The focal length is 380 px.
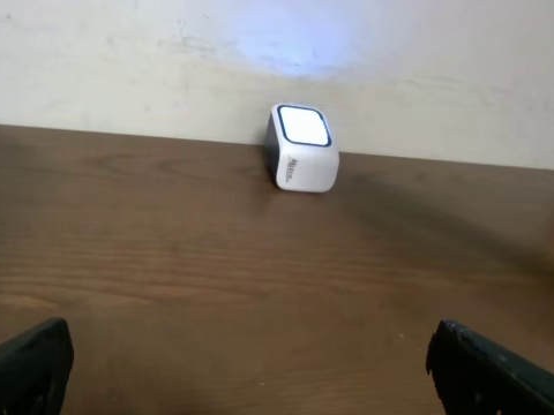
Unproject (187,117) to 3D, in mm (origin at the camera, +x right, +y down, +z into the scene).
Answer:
(-141, -142, 579)

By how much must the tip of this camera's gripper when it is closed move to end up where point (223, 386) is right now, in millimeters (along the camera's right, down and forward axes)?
(-30, 93, 167)

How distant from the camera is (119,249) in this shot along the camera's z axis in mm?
353

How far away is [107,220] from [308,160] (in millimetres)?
260

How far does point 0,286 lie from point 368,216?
1.397ft

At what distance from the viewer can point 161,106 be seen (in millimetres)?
558

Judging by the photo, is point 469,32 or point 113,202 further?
point 469,32

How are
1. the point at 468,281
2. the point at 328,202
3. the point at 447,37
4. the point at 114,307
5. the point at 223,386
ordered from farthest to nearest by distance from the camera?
the point at 447,37 > the point at 328,202 > the point at 468,281 > the point at 114,307 > the point at 223,386

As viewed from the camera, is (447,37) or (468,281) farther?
(447,37)

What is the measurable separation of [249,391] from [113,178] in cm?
31.4

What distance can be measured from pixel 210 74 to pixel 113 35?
0.142 m

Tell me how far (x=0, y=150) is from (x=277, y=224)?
36.3 cm

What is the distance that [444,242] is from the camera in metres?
0.511

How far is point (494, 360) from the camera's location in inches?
2.92

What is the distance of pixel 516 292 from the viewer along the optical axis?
0.450 metres

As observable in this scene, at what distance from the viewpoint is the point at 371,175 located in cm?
64.6

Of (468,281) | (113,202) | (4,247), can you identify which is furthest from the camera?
(468,281)

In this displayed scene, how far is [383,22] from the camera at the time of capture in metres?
0.590

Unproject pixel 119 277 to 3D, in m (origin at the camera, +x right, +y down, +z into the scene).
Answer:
(-0.141, 0.062, 0.323)

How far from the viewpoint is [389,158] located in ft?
2.421

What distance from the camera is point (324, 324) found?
13.25 inches

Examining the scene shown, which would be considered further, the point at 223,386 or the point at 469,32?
the point at 469,32

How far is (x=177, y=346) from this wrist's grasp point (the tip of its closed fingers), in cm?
21.0

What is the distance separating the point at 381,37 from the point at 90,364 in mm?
595

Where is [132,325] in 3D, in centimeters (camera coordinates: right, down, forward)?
(-11.4, 9.3, 28.5)

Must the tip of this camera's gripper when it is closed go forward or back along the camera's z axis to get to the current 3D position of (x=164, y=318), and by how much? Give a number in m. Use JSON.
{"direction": "forward", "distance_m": 0.203}

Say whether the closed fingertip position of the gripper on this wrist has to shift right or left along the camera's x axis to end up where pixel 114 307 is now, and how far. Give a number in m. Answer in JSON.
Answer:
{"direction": "left", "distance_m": 0.124}
